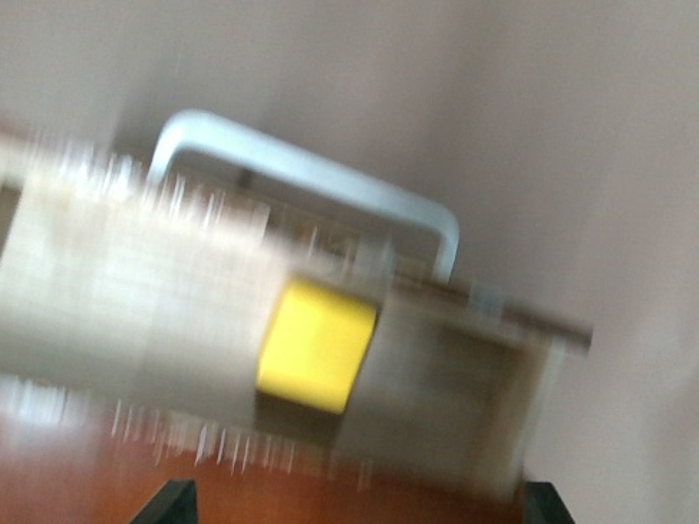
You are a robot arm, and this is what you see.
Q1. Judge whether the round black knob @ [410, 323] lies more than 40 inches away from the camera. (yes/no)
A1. no round black knob visible

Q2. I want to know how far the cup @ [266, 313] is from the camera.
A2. not in the image

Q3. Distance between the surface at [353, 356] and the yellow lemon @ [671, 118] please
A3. yellow lemon not visible

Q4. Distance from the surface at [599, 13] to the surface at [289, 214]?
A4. approx. 12.6 inches

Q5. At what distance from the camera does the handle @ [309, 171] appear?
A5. approx. 17.7 inches

